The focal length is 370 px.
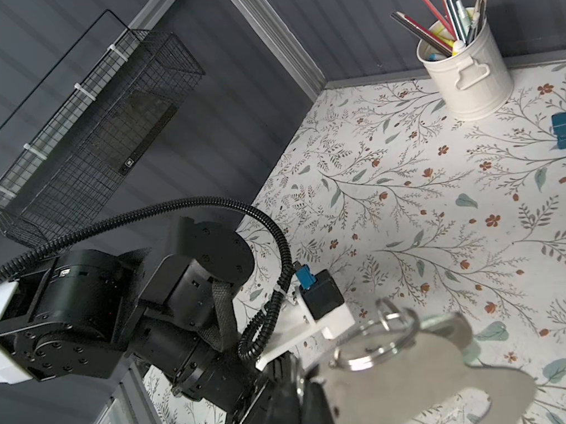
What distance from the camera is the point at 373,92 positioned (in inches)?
29.10

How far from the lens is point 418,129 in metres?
0.596

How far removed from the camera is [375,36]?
2.310 ft

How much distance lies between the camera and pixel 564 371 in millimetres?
322

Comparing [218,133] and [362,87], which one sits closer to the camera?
[362,87]

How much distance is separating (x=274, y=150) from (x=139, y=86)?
1.092ft

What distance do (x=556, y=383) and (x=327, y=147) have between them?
526 mm

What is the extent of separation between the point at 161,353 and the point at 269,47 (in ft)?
2.373

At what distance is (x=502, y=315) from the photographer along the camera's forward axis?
0.378m

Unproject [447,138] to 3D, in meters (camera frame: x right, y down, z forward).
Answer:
(0.249, -0.105, 0.545)

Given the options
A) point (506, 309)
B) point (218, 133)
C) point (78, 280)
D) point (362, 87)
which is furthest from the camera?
point (218, 133)

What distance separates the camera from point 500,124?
1.614 feet

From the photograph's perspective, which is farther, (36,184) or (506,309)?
(36,184)

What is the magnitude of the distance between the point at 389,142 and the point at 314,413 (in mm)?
593

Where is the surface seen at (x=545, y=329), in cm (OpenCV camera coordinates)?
(25.0, 10.4, 34.7)

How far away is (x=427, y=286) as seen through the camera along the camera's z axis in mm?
451

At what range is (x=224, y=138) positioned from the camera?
0.837 m
